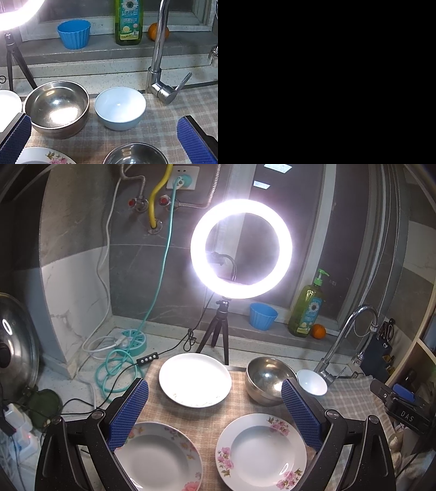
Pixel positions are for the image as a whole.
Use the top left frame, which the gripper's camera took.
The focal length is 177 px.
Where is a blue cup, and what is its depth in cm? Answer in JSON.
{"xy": [73, 33], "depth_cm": 52.4}
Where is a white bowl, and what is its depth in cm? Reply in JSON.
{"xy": [121, 107], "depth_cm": 39.2}
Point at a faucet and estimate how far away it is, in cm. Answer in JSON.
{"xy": [158, 48], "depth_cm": 39.1}
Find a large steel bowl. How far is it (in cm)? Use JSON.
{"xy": [57, 106], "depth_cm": 40.1}
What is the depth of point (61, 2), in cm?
60.0
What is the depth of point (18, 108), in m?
0.414
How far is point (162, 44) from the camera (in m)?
0.385
